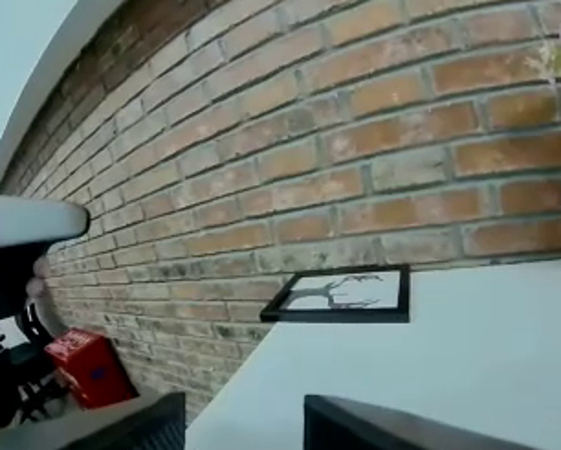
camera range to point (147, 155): 23.6 in
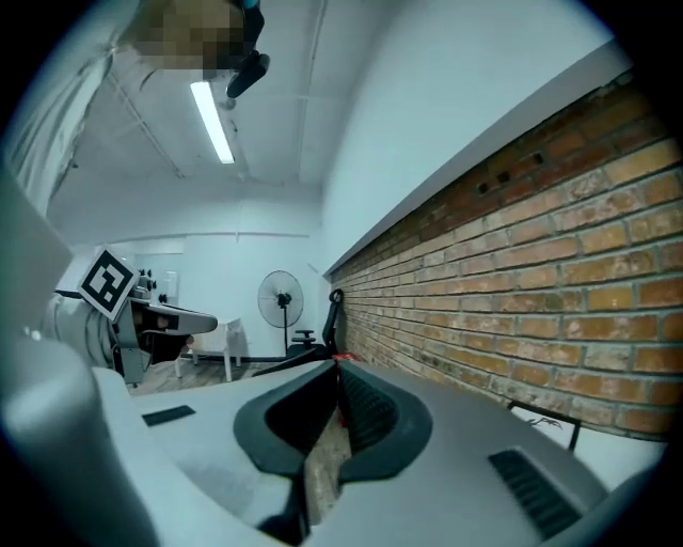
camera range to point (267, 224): 98.3 in
